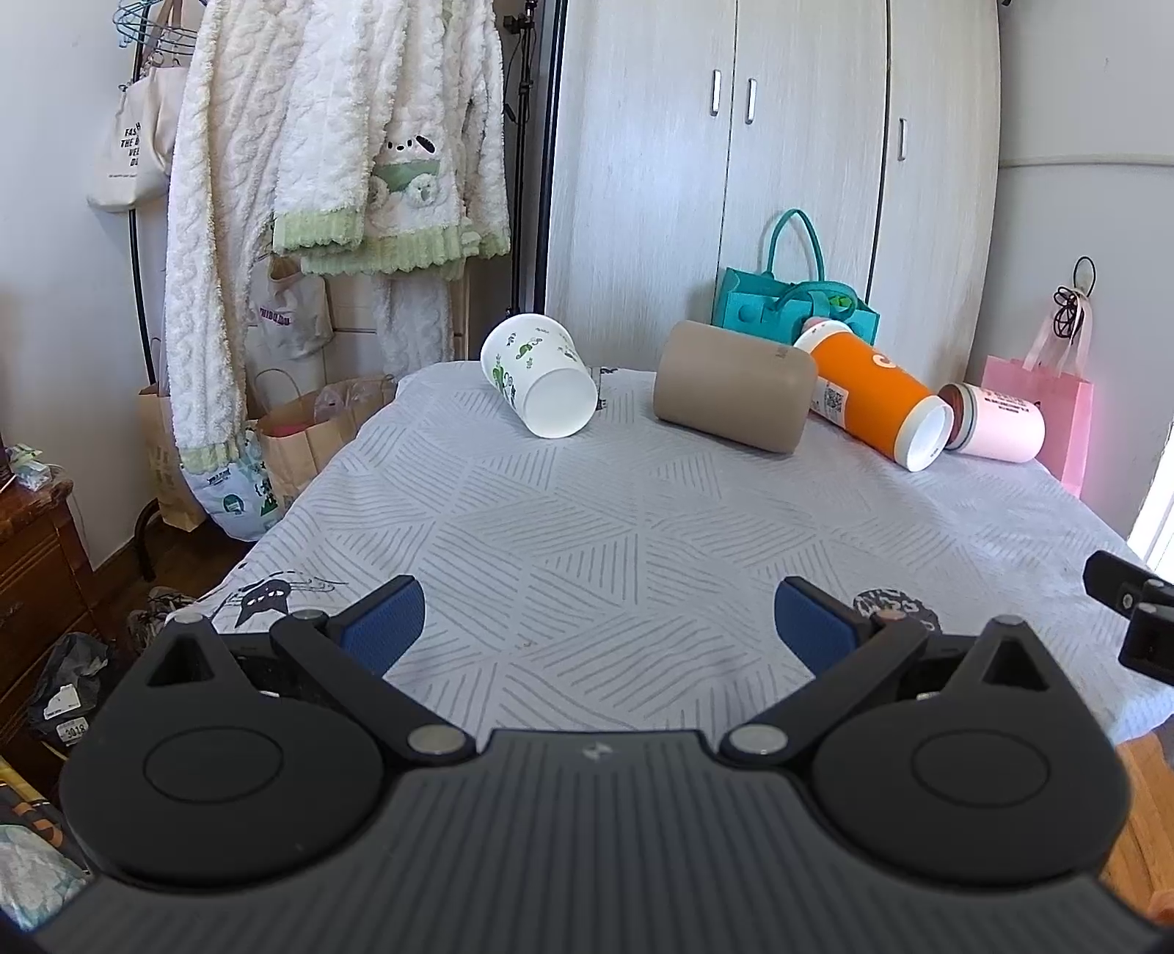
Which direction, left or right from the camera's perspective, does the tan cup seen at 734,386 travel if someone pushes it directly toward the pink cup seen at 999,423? Right
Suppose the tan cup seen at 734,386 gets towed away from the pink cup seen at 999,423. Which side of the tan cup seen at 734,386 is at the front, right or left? Left
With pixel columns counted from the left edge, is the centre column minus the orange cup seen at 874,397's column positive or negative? Negative
